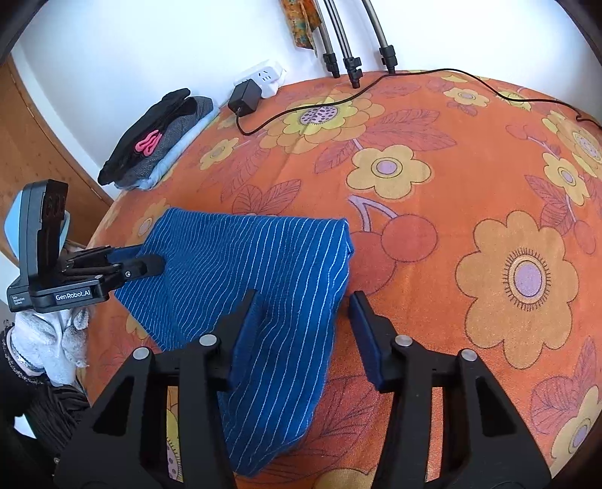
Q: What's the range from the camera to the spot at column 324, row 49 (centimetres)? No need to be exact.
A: 32 centimetres
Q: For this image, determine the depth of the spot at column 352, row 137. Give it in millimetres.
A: 221 millimetres
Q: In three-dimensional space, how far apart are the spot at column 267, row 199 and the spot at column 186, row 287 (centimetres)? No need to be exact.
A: 10 centimetres
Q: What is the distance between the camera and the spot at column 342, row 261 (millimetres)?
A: 121 millimetres
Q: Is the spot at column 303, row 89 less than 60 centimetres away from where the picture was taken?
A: yes
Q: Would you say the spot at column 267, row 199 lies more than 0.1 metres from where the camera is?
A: yes
